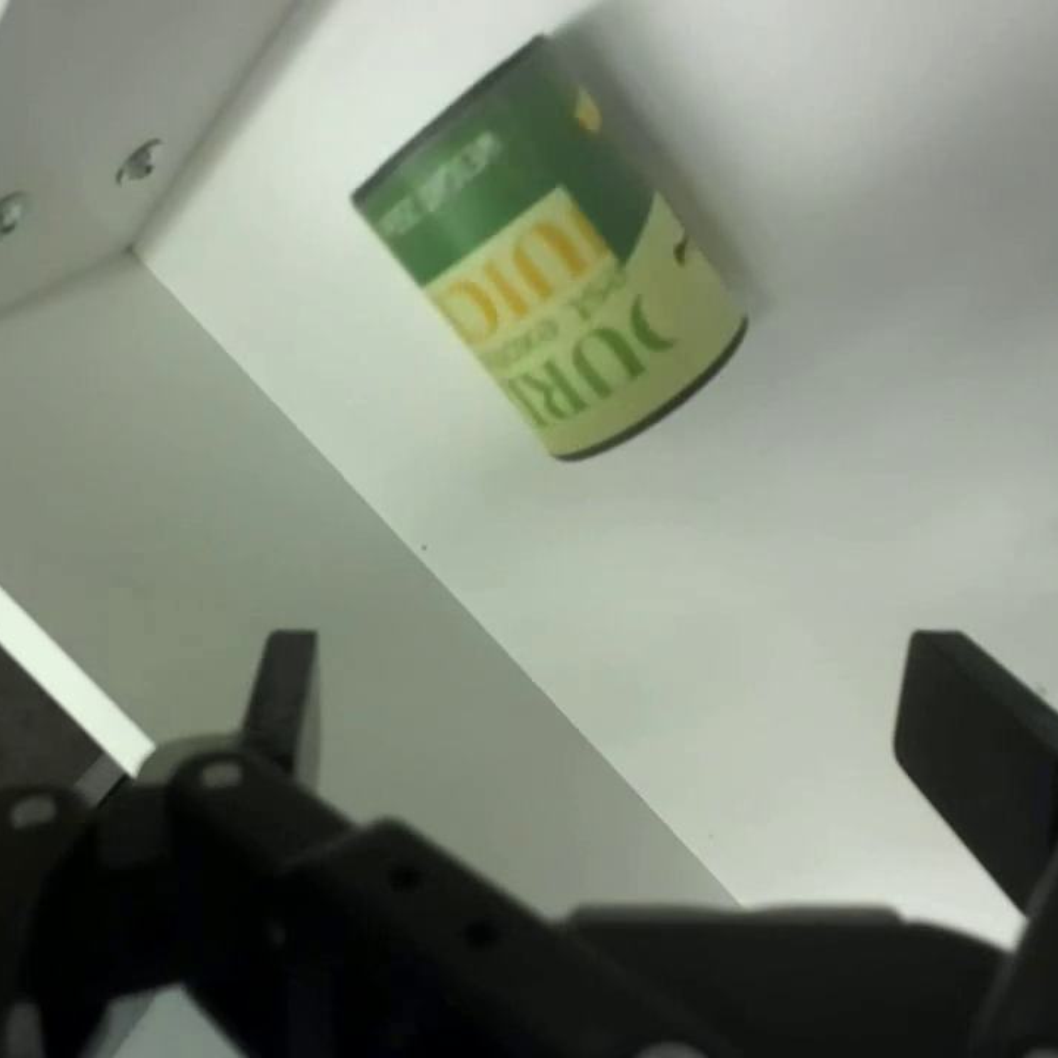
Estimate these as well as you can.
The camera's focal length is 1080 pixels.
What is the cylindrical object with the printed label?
It is a can.
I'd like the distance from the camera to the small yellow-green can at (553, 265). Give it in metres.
About 0.173 metres
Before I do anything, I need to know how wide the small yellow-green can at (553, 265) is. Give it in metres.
About 0.040 metres
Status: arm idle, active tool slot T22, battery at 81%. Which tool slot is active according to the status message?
The active tool slot is T22.
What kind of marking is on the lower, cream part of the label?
It has large printed letters in orange and green.
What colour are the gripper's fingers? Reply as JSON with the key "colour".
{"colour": "black"}
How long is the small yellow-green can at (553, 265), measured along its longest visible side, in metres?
About 0.061 metres
